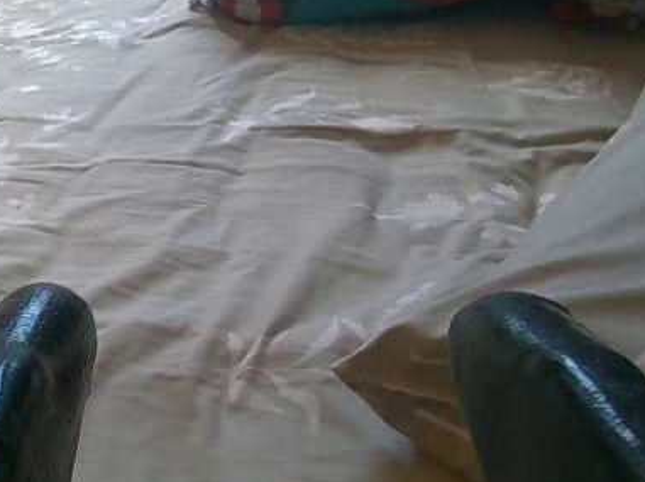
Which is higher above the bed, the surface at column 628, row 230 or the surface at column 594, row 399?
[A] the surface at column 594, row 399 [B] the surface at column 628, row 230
A
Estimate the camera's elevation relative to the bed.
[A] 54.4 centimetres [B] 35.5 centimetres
B
